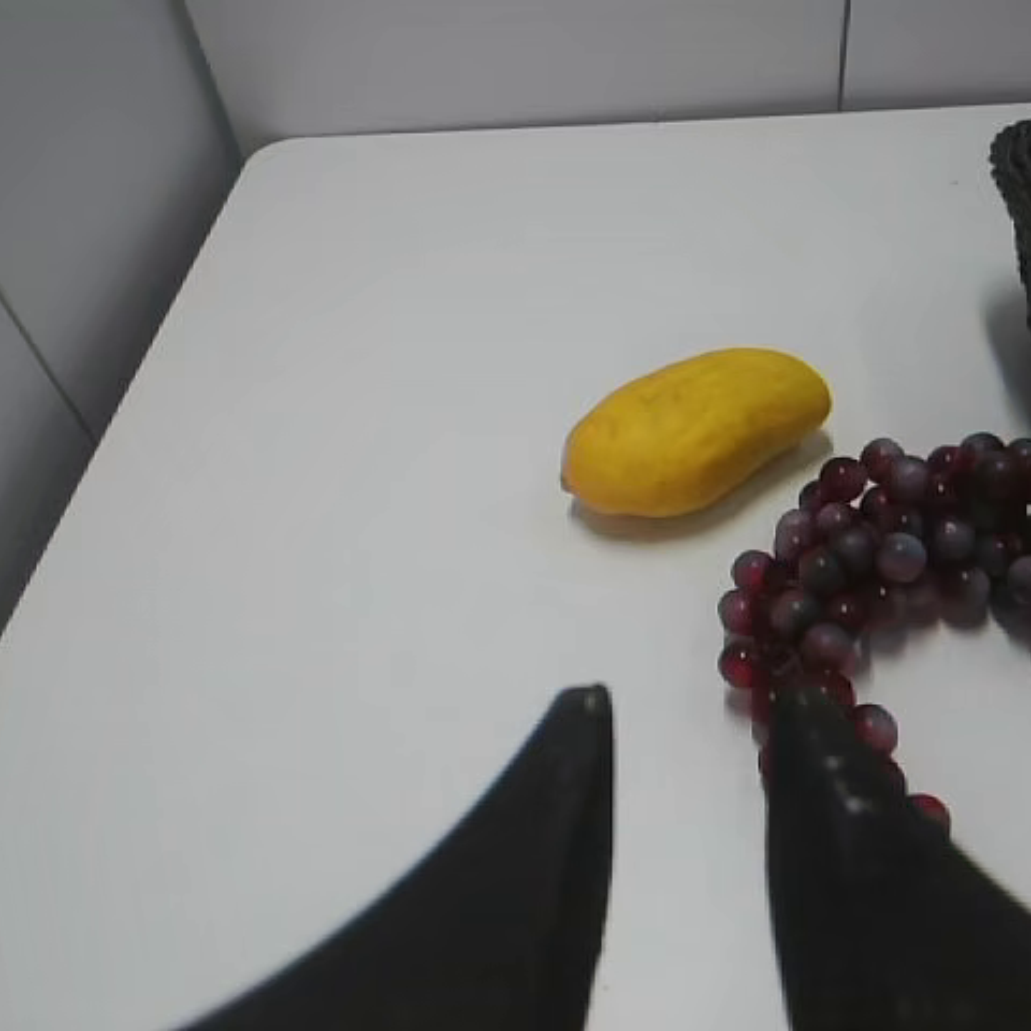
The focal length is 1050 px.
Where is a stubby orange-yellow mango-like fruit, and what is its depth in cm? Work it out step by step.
Location: (692, 430)
Opposite edges: (581, 504), (799, 359)
Apparent span = √((799 - 581)² + (504 - 359)²) = 262 px
Physical span ≈ 11.3 cm
Distance = focal length · physical span / apparent span = 1050 · 11.3 / 262 = 45.3 cm
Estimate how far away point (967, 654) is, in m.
0.400
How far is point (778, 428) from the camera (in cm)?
43.8
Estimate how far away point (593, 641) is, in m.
0.407
